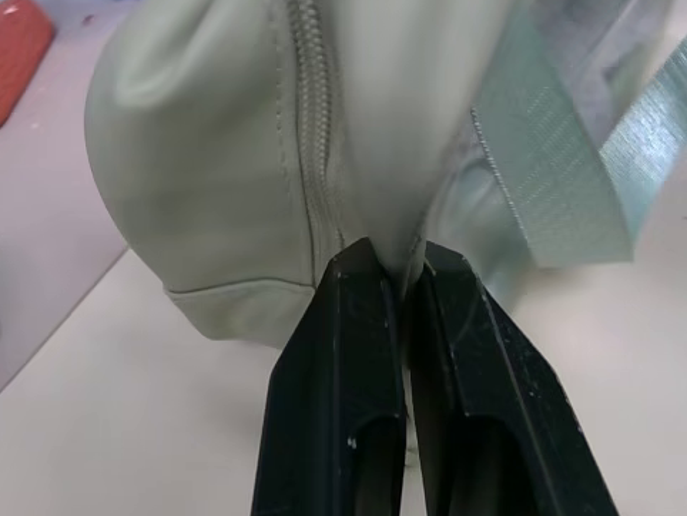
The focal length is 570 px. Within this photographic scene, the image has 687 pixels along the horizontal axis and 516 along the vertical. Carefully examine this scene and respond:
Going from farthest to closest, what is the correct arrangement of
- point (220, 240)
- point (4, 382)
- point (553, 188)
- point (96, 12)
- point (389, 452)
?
point (96, 12) > point (4, 382) > point (553, 188) > point (220, 240) > point (389, 452)

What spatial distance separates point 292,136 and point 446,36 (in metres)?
0.036

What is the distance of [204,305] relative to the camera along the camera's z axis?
0.142 metres

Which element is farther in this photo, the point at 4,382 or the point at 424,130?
the point at 4,382

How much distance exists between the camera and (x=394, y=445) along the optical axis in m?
0.064

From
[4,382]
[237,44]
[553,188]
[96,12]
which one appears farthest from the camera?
[96,12]

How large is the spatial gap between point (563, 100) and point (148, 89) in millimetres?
91

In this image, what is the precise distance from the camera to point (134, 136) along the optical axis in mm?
97

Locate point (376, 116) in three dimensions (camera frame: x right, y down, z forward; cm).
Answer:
(0.4, -1.8, 7.2)

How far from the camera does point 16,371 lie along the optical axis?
265mm

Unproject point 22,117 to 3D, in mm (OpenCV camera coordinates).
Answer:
(-228, -100, 391)

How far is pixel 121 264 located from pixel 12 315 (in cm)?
6.3

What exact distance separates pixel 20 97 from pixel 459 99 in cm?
42.8

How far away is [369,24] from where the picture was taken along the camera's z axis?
0.231ft

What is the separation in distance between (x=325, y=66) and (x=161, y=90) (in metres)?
0.028

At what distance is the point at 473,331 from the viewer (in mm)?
69

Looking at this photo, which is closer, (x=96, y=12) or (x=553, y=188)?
(x=553, y=188)

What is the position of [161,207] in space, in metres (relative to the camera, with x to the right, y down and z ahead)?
(-0.036, -0.010, 0.112)

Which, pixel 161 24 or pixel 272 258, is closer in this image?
pixel 161 24

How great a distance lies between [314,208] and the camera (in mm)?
110

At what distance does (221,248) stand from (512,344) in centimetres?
7.4

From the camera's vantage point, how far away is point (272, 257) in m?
0.127

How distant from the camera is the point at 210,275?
132 millimetres
